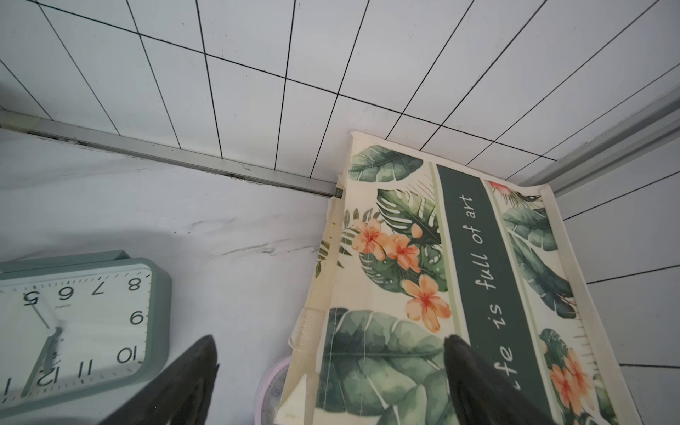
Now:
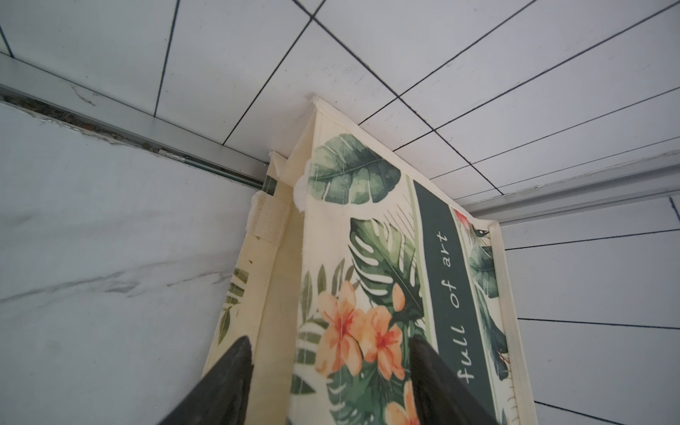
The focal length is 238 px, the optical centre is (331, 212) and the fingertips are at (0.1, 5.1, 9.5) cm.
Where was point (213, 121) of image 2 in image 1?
[302, 165]
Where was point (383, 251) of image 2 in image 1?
[404, 206]
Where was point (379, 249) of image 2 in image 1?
[401, 205]
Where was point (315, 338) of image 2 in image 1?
[351, 235]
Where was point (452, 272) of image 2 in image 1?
[476, 221]
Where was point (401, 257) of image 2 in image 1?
[421, 210]
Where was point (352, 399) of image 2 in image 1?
[377, 269]
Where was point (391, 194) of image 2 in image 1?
[413, 174]
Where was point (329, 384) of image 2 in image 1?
[361, 256]
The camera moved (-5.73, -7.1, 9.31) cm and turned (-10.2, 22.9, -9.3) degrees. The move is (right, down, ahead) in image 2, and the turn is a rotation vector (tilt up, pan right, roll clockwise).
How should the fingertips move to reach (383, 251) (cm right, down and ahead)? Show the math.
Match in image 1: (404, 206)
Lens distortion: small
With the camera's turn undone = (404, 206) rotated by (10.2, -22.9, 9.3) degrees = (311, 168)
Shift in y = 168 - 251 = -83 px
Pixels from centre = 168 - 212 = -44 px
Depth = (focal length × move down - pixels from centre × move ahead) / shift = (238 × (-7.1) - (-44) × 9.31) / (-83) = (-1689.8 - (-409.64)) / (-83) = -1280.16 / (-83) = 15.4 cm
Right of the camera = (x - centre x) × depth / focal length = (383 - 331) × 15.4 / 238 = 3.4 cm
Down from the camera = (y - centre y) × depth / focal length = (251 - 212) × 15.4 / 238 = 2.5 cm
Offset = (right, down, depth) - fingertips = (3.4, 2.5, 15.4) - (0.1, 5.1, 9.5) = (3.3, -2.6, 5.9) cm
If I closed now, would that point be between the fingertips? no
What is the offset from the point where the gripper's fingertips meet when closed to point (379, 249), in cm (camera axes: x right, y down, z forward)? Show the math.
Match in image 1: (401, 205)
Lens distortion: small
With the camera's turn undone = (401, 205) rotated by (10.2, -22.9, 9.3) degrees = (308, 166)
Shift in y = 166 - 249 = -83 px
Pixels from centre = 166 - 212 = -46 px
Depth = (focal length × move down - pixels from centre × move ahead) / shift = (238 × (-7.1) - (-46) × 9.31) / (-83) = (-1689.8 - (-428.26)) / (-83) = -1261.54 / (-83) = 15.2 cm
Right of the camera ≈ 3.1 cm
Down from the camera ≈ 2.2 cm
Offset = (right, down, depth) - fingertips = (3.1, 2.2, 15.2) - (0.1, 5.1, 9.5) = (3.0, -2.9, 5.7) cm
If I closed now, would that point be between the fingertips? no
